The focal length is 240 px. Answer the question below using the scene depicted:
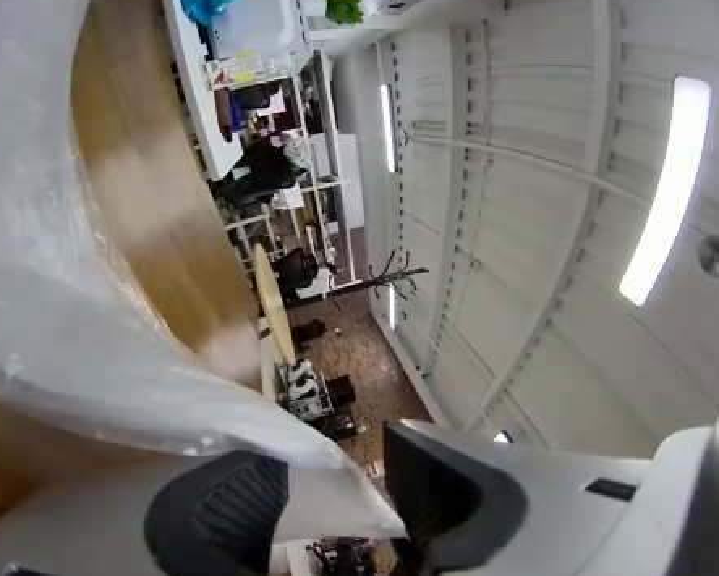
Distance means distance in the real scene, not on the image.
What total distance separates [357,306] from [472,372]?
253.9cm

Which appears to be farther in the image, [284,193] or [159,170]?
[284,193]

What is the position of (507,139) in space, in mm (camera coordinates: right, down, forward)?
(1244, -1230, 1756)

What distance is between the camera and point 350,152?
3.577 metres

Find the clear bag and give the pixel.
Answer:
(4, 224)

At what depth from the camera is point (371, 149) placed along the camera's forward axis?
3323 mm

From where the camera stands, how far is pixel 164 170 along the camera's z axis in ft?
0.688

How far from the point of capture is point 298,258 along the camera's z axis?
2416 mm

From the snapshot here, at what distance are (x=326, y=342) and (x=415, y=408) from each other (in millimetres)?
1932

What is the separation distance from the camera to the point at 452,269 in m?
3.014

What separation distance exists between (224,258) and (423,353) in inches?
152.39

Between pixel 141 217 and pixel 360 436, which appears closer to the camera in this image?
pixel 141 217

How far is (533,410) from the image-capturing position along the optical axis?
2.097 m

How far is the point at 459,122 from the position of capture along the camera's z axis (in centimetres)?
204.2

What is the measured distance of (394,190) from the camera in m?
3.533

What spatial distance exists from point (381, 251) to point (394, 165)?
1.600 m

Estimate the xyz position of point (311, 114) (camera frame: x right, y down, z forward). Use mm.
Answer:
(-540, -2210, 2717)

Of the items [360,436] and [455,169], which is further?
[360,436]
